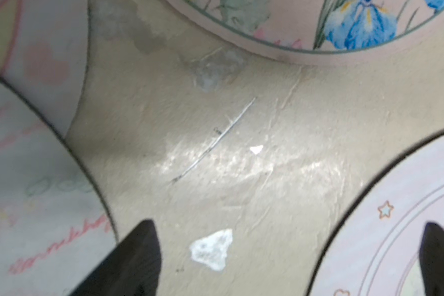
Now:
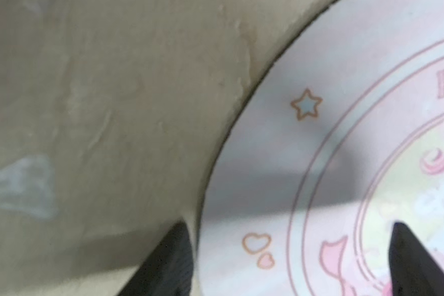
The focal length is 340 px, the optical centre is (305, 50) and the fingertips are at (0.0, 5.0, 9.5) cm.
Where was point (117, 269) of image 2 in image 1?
out of view
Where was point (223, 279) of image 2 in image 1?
out of view
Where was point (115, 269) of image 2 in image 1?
out of view
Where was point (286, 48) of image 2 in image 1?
[382, 176]
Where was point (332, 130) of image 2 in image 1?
[395, 226]
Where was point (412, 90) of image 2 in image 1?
[440, 205]
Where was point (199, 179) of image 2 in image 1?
[313, 251]
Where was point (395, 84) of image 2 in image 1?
[432, 201]
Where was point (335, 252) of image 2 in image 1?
out of view
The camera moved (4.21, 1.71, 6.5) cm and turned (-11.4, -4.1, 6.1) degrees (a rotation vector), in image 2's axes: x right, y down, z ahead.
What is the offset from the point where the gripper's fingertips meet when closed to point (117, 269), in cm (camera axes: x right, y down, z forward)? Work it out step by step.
Same point in image 1: out of view, so can't triangulate
Depth ≈ 8.6 cm
Right of the camera ≈ -4.8 cm
Down from the camera ≈ 5.2 cm
Offset = (right, down, depth) - fingertips = (-4.8, 5.2, 8.6) - (0.0, 5.0, 9.5) = (-4.8, 0.2, -0.9) cm
Is that point where the fingertips would close? maybe
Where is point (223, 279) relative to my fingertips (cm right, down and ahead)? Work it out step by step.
Same point in image 1: out of view, so can't triangulate
Depth ≈ 9.6 cm
Right of the camera ≈ -2.3 cm
Down from the camera ≈ 6.1 cm
Offset = (right, down, depth) - fingertips = (-2.3, 6.1, 9.6) - (0.0, 5.0, 9.5) = (-2.3, 1.1, 0.1) cm
Is that point where the fingertips would close? maybe
